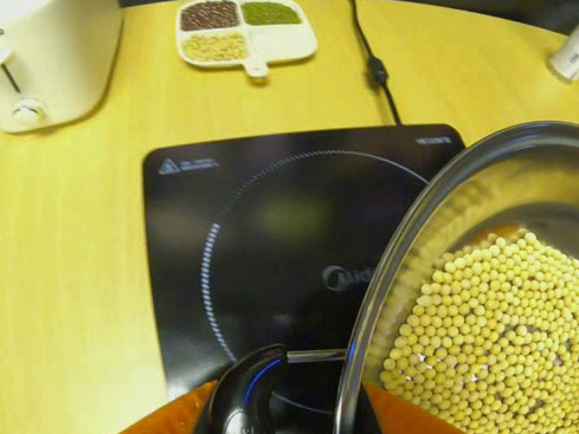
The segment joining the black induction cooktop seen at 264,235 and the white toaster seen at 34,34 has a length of two hundred fifty-four millimetres.
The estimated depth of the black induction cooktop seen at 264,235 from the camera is two hundred forty-four millimetres.
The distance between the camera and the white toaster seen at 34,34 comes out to two hundred ten millimetres.
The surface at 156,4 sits four hundred seventeen millimetres from the camera.
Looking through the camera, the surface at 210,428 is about one hundred eight millimetres away.
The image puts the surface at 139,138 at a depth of three hundred twenty-two millimetres.
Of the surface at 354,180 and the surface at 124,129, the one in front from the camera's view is the surface at 354,180.
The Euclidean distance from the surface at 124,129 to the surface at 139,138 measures twenty-one millimetres.
